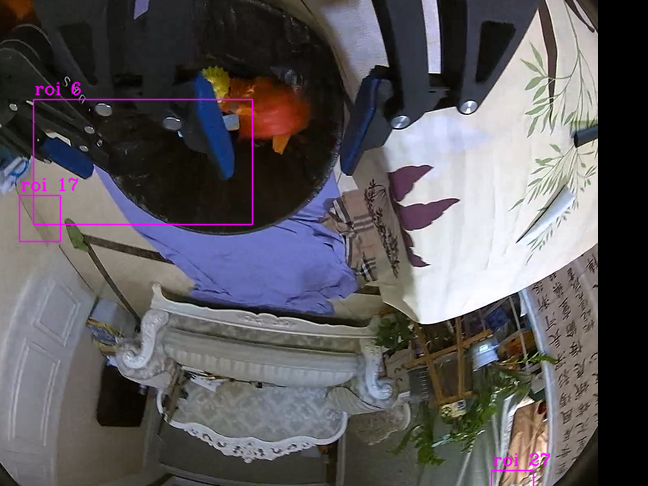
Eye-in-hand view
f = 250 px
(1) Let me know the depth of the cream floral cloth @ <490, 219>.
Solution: 17.3 centimetres
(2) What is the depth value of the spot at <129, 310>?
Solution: 202.2 centimetres
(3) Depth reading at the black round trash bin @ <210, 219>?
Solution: 29.5 centimetres
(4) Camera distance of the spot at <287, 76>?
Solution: 18.0 centimetres
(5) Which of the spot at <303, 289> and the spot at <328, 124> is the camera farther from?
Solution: the spot at <303, 289>
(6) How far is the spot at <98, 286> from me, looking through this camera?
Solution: 172.1 centimetres
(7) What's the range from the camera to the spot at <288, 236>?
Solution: 109.6 centimetres
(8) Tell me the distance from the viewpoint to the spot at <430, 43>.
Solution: 8.3 centimetres
